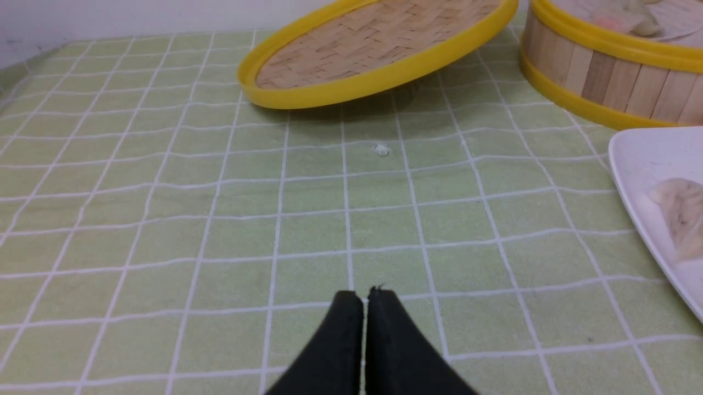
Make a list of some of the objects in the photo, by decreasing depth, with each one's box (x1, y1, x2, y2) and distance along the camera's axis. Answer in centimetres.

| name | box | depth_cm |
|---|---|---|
| yellow rimmed wicker lid | [238, 0, 517, 109] | 50.6 |
| yellow rimmed wicker basket | [520, 0, 703, 130] | 37.8 |
| white plate | [609, 127, 703, 322] | 34.4 |

